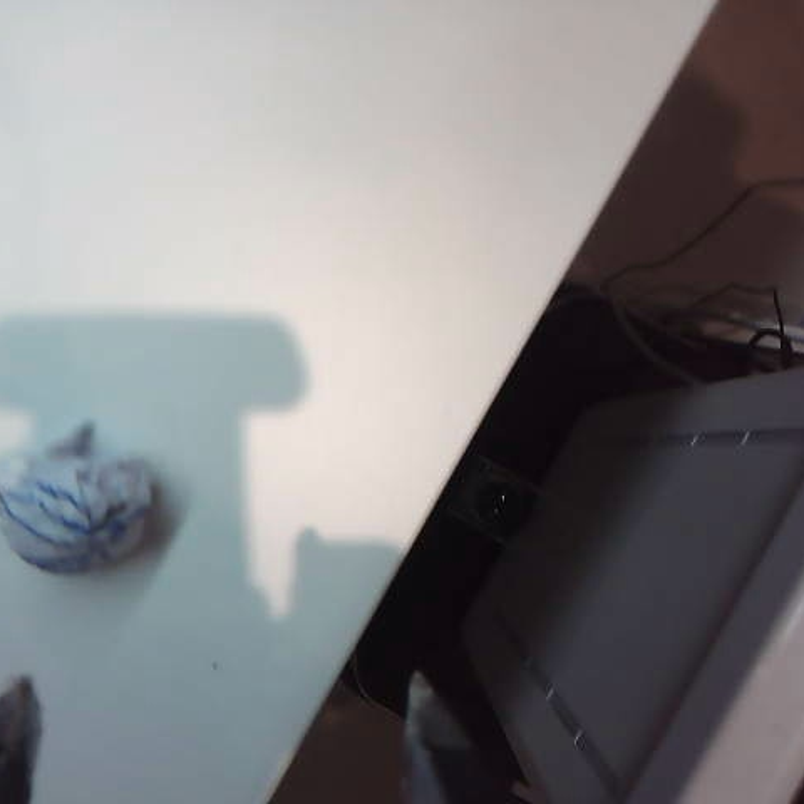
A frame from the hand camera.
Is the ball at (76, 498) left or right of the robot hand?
left
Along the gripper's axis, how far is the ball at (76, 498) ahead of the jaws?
87 millimeters
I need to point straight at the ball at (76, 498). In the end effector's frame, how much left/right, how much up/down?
45 millimeters left, then 31 millimeters down
